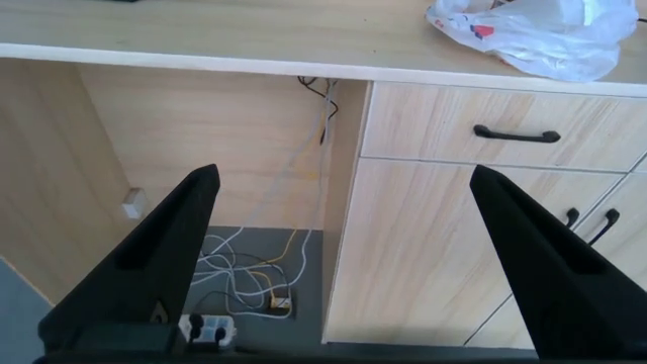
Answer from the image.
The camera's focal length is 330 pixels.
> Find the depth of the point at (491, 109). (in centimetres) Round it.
About 48 centimeters.
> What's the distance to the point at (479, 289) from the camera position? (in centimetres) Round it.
About 83 centimeters.
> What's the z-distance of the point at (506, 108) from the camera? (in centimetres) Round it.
About 48 centimeters.
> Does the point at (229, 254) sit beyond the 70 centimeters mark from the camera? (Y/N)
Y.
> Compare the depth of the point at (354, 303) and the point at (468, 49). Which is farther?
The point at (354, 303).
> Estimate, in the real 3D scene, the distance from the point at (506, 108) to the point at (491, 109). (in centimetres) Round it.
About 2 centimeters.
